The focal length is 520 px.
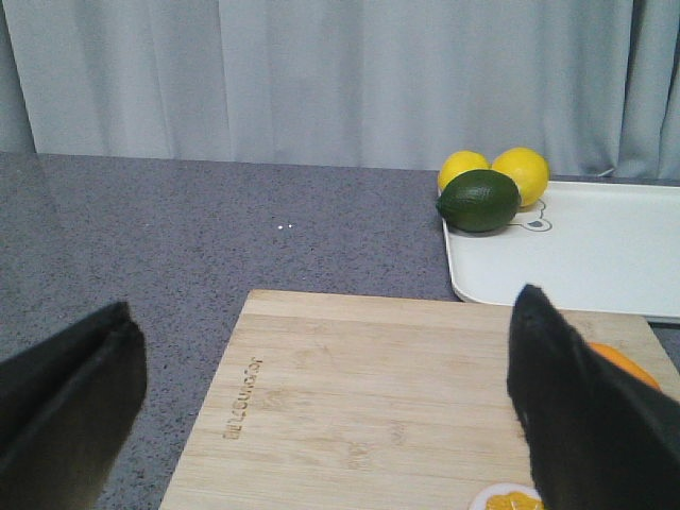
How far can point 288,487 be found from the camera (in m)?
0.30

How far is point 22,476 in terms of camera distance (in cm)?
6.6

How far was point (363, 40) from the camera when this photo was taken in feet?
2.19

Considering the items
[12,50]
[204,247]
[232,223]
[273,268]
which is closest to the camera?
[273,268]

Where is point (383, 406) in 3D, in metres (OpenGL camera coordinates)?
(0.028, -0.117, -0.350)

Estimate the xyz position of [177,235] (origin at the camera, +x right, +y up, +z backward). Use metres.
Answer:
(-0.181, -0.004, -0.580)

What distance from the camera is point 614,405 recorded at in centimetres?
7.3

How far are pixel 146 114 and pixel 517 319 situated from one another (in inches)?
28.81

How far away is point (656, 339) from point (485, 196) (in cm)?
20.7

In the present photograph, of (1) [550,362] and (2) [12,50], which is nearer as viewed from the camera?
(1) [550,362]

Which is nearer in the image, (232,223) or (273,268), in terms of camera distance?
(273,268)

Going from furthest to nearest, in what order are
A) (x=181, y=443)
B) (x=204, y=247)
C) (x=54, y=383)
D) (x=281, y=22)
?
(x=281, y=22) → (x=204, y=247) → (x=181, y=443) → (x=54, y=383)

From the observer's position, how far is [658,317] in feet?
1.44

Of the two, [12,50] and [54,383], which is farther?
[12,50]

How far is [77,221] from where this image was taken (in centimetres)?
60.7

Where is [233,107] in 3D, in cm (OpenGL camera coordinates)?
(-14.9, 17.1, -72.2)

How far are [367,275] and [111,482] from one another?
0.910 feet

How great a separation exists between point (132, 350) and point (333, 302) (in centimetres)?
35.9

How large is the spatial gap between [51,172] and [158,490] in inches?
21.98

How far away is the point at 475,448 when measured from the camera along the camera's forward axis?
0.32 m

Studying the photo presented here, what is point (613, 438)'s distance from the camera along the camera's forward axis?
2.85 inches

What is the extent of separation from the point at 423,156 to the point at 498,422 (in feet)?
1.52

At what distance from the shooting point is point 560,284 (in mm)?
500
